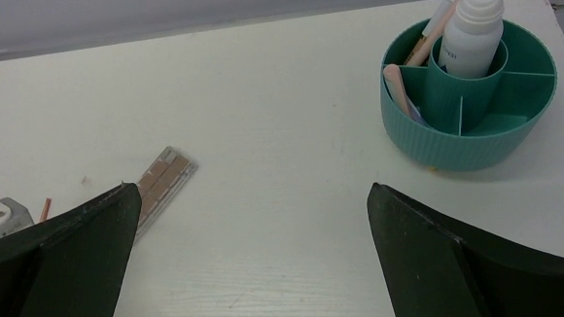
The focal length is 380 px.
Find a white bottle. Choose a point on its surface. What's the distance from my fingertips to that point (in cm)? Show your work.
Where the fingertips would meet: pixel (251, 191), depth ≈ 14.9 cm
White bottle: pixel (474, 29), depth ≈ 29.6 cm
Forward = object depth - fingertip depth = 29.6 - 14.9 = 14.7 cm
Right of the fingertips ≈ 17.4 cm
Down from the fingertips ≈ -10.5 cm
Distance = √(forward² + right² + down²) = √(14.7² + 17.4² + (-10.5)²) = 25.1 cm
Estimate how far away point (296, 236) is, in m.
0.414
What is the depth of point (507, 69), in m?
0.387
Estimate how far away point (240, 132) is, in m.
0.500
